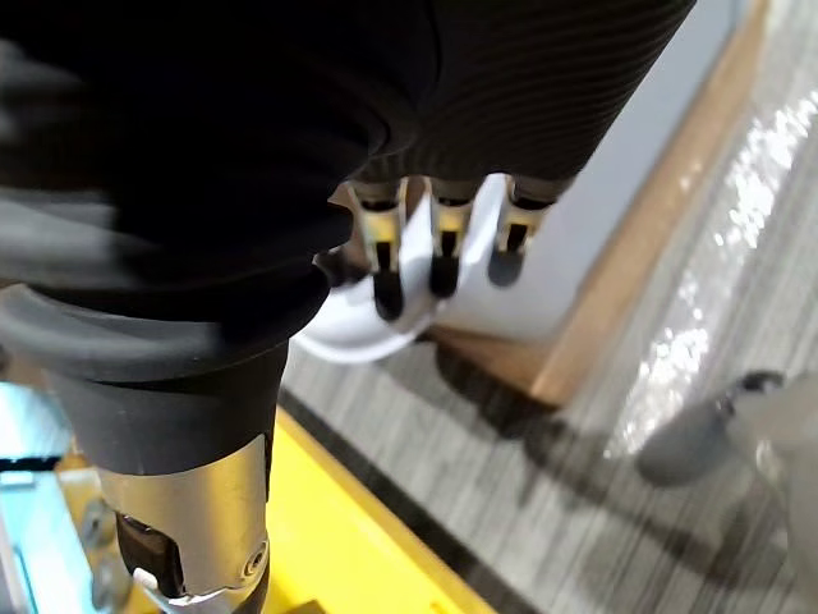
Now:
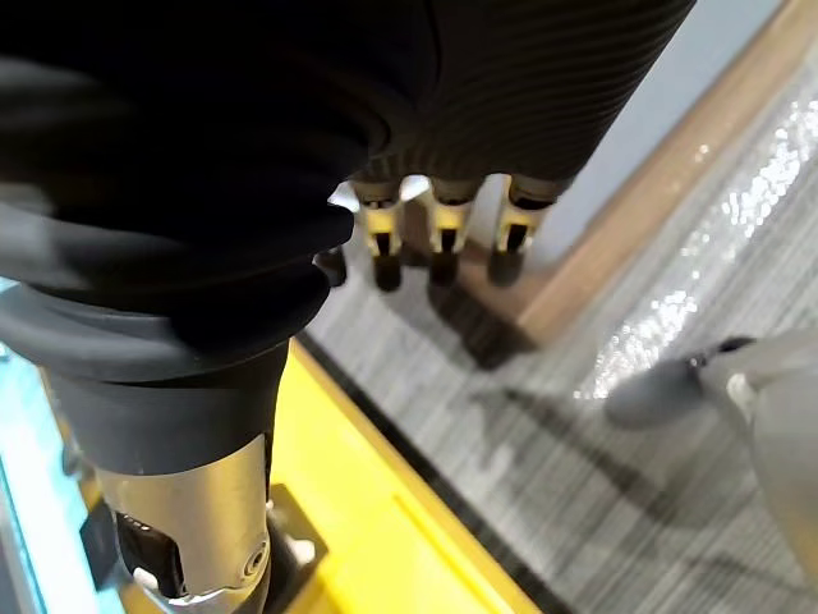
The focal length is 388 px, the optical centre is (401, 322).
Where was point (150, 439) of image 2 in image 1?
on the gripper
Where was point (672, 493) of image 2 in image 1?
[730, 551]
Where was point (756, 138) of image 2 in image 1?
[722, 176]
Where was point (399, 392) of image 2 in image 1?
[423, 473]
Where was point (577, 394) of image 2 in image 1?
[607, 454]
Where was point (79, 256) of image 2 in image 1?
on the gripper
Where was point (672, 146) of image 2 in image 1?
[641, 201]
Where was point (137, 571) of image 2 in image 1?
on the gripper
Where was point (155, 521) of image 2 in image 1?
on the gripper
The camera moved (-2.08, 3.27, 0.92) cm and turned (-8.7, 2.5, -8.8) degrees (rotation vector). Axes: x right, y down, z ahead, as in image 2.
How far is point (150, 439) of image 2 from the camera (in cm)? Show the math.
Same point in image 1: it moves with the camera, so can't triangulate
Estimated depth ≈ 6.6 cm
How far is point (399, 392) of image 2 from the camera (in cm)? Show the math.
Same point in image 1: (423, 473)
Lens distortion: small
Corrected for the turn = (423, 473) rotated by (8.7, -2.5, 8.8) degrees = (388, 409)
Shift in y = 409 - 392 = 17 px
Pixels from centre = 409 - 322 = 87 px
Depth = (focal length * move down - pixels from centre * move ahead) / shift = (388 * 3.27 - 87 * 0.92) / 17 = (1268.76 - 80.04) / 17 = 1188.72 / 17 = 69.9 cm
